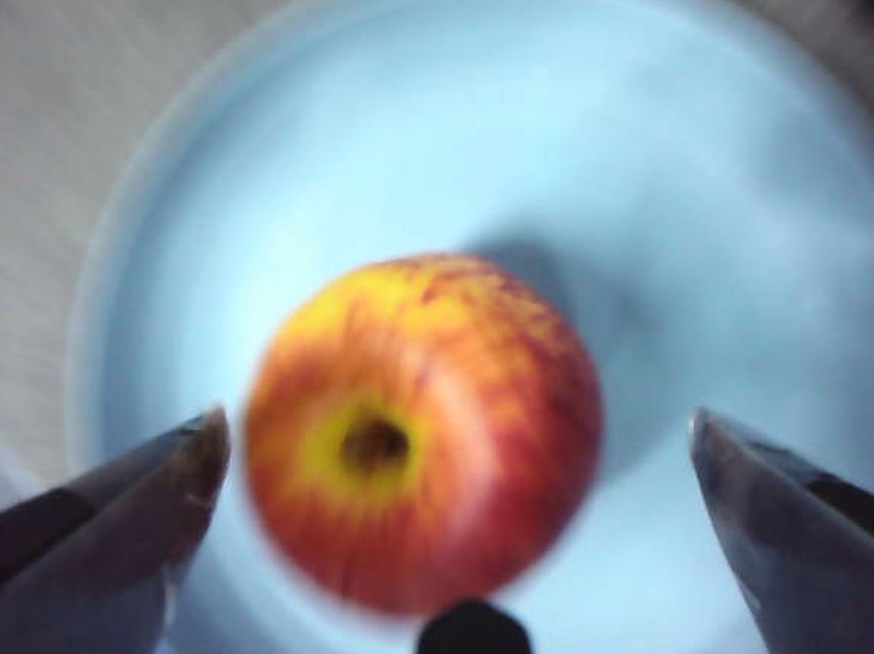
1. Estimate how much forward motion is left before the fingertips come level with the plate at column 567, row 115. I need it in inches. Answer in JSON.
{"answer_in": 2.2}
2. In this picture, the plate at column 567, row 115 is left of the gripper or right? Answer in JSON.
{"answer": "right"}
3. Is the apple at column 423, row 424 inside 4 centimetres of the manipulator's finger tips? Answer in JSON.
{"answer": true}
